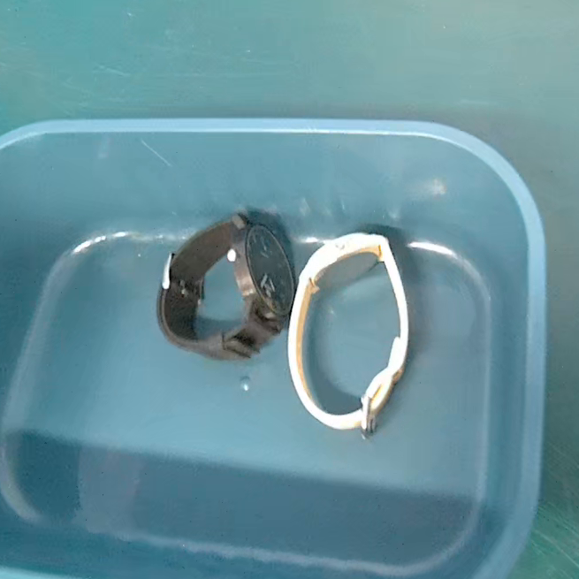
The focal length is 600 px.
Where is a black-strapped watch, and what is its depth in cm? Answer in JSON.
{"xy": [243, 243], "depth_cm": 24.4}
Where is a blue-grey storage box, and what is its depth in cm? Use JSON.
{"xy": [66, 460], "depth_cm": 26.6}
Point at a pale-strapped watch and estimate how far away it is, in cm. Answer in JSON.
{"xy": [343, 247], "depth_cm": 24.9}
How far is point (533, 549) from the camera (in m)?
0.23
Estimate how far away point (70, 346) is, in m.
0.28
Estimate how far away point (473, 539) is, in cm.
23.1
